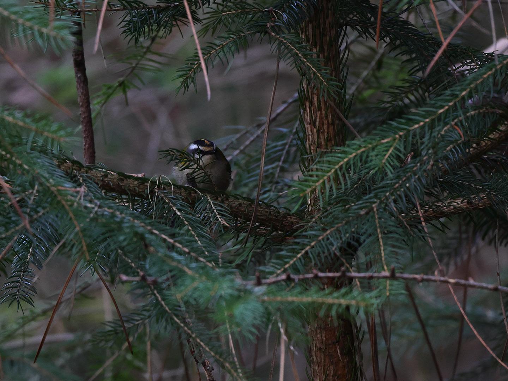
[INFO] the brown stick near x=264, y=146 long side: 18.6 centimeters
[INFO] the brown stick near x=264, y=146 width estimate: 0.3 centimeters
